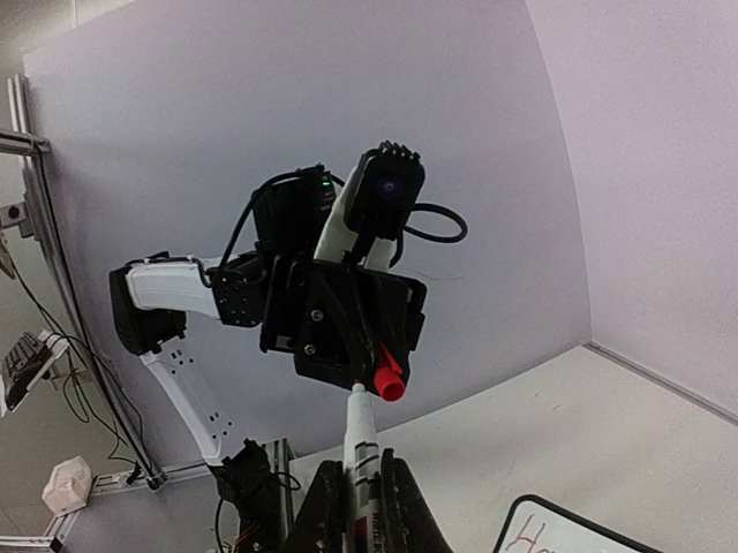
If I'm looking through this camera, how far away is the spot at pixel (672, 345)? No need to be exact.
593 mm from the camera.

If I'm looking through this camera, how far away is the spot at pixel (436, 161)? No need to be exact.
712 mm from the camera.

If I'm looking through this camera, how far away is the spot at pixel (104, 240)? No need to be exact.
624 mm from the camera.

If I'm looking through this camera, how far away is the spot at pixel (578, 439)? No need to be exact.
561 mm from the camera.

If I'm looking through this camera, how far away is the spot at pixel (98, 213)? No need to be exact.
613 mm from the camera.

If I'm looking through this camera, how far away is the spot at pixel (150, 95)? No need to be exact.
593 mm from the camera.

